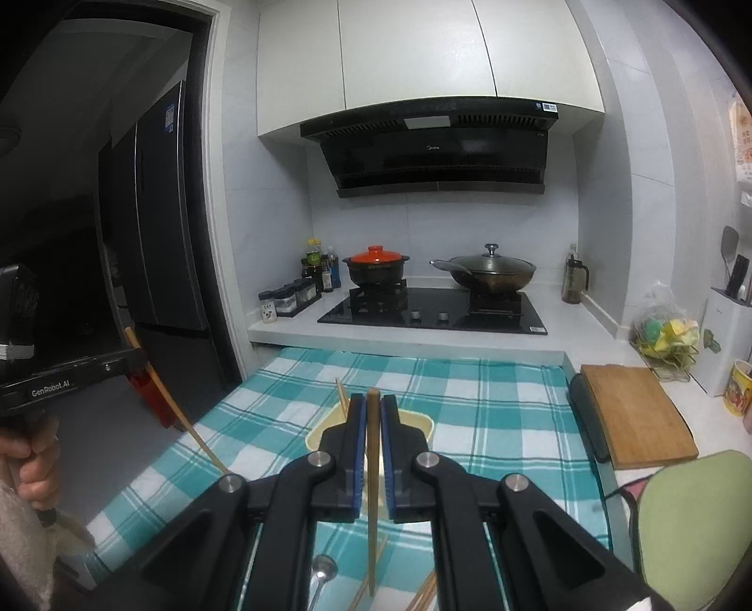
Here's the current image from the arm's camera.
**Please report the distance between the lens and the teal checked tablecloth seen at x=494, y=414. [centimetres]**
About 55.5 centimetres from the camera.

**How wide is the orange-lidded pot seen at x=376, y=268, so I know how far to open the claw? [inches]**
Maybe 8.1 inches.

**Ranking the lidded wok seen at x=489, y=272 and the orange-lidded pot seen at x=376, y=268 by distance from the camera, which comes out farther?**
The orange-lidded pot is further away.

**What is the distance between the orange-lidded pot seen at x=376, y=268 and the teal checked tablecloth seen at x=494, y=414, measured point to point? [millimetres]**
They're about 642 millimetres apart.

